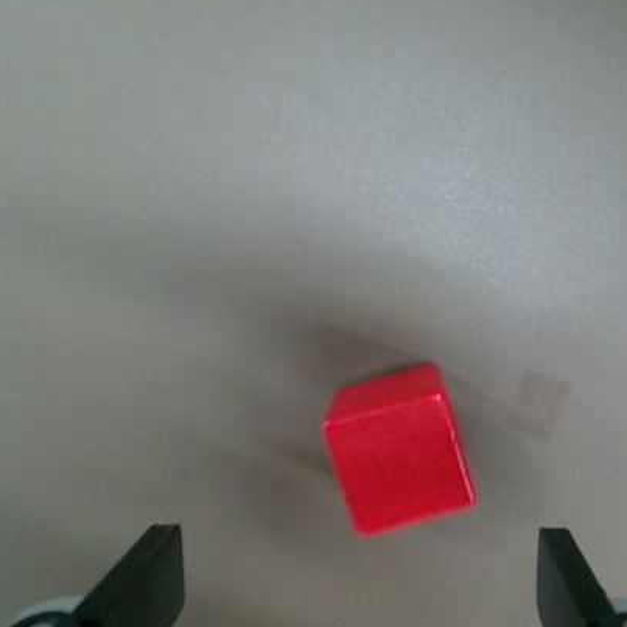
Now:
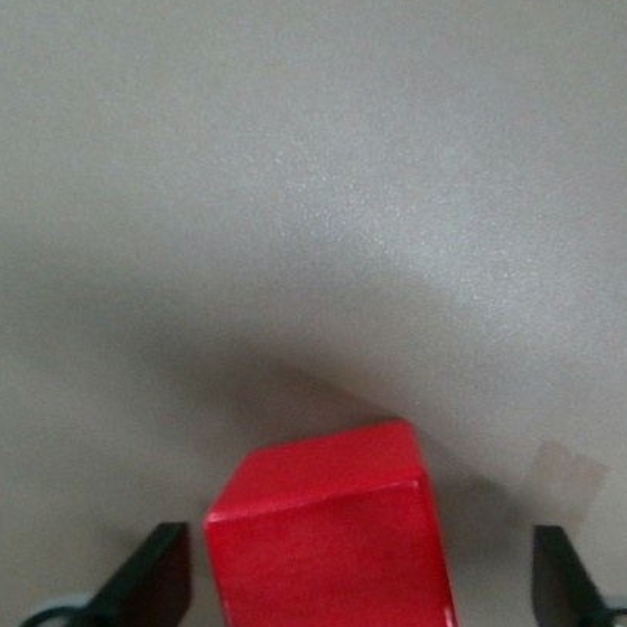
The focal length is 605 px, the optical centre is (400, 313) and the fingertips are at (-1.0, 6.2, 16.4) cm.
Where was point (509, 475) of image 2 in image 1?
[505, 394]
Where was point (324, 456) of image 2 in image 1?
[383, 384]
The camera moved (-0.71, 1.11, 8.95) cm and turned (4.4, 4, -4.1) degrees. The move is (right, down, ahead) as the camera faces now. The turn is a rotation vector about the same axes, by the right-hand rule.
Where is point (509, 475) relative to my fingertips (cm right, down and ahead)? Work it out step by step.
In image 1: (505, 394)
Lens distortion: small
With the camera's turn undone = (505, 394) rotated by (-4.4, -4, 4.1) degrees = (455, 447)
Shift in x = 455 − 509 = -54 px
Pixels from centre = 455 − 400 = 55 px
Depth = (focal length × move right − pixels from centre × move ahead) / shift = (605 × (-0.71) − 55 × 8.95) / (-54) = (-429.55 − 492.25) / (-54) = -921.8 / (-54) = 17.1 cm
Right of the camera = (x − centre x) × depth / focal length = (509 − 400) × 17.1 / 605 = 3.1 cm
Down from the camera = (y − centre y) × depth / focal length = (475 − 313) × 17.1 / 605 = 4.6 cm
From the fingertips = (right, down, depth) − fingertips = (3.1, 4.6, 17.1) − (-1.0, 6.2, 16.4) = (4.1, -1.6, 0.7) cm
Would the fingertips close on that exact spot? maybe
